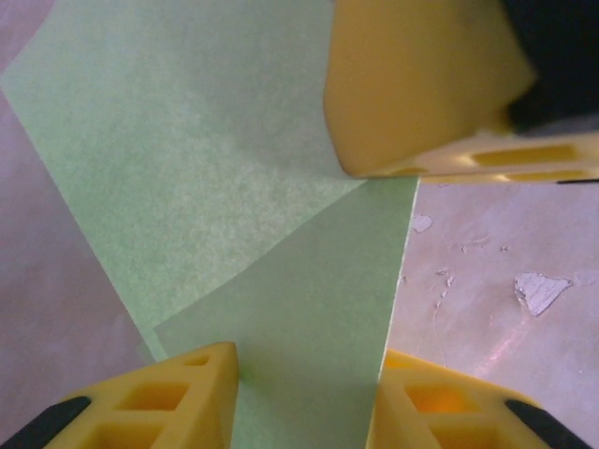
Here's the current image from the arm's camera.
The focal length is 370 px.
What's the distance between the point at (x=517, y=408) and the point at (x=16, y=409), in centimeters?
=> The distance is about 14.0 cm.
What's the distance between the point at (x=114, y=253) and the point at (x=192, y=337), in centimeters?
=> The distance is about 4.0 cm.
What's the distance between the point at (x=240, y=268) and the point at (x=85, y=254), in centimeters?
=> The distance is about 6.0 cm.
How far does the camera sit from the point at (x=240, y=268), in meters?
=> 0.102 m from the camera.
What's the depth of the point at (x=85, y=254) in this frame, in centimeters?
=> Roughly 12.4 cm.
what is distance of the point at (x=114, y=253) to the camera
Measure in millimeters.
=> Somewhere near 122 mm.
